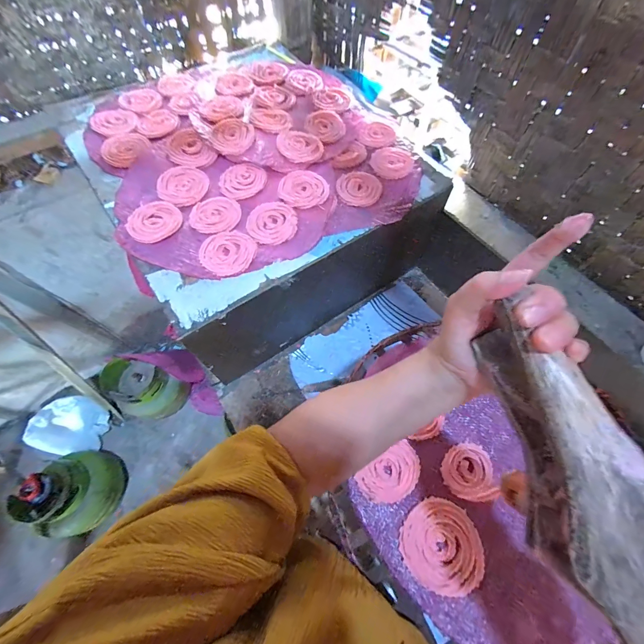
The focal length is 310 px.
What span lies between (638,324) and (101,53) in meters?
1.345

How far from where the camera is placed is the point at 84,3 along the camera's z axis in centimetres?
71.7

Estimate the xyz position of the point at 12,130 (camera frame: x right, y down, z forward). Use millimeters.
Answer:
(-748, -464, 783)

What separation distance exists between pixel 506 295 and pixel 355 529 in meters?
0.297

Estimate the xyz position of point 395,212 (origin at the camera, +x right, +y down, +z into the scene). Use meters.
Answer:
(0.126, -0.184, 0.513)

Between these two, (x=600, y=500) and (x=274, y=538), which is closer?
(x=600, y=500)

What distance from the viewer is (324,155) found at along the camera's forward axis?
55.6 centimetres

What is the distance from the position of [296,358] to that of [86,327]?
1.009 m

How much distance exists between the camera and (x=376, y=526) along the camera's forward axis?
334 mm

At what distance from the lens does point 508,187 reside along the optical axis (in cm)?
68.2

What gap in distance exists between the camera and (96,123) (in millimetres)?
594

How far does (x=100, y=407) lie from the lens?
1.333 m

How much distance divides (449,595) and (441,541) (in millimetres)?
44

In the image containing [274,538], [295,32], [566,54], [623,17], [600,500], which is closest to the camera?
[600,500]

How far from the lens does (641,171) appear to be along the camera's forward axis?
1.549 ft

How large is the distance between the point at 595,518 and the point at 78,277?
52.01 inches

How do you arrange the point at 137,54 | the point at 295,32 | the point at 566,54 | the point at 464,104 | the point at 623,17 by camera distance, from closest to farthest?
1. the point at 623,17
2. the point at 566,54
3. the point at 464,104
4. the point at 137,54
5. the point at 295,32

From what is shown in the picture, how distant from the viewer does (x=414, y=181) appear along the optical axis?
1.789ft

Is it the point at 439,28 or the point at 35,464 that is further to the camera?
the point at 35,464

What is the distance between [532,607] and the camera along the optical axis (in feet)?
0.993

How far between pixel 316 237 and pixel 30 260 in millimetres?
913

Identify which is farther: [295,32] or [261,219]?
[295,32]

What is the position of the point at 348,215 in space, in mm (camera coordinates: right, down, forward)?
(45, -175, 507)
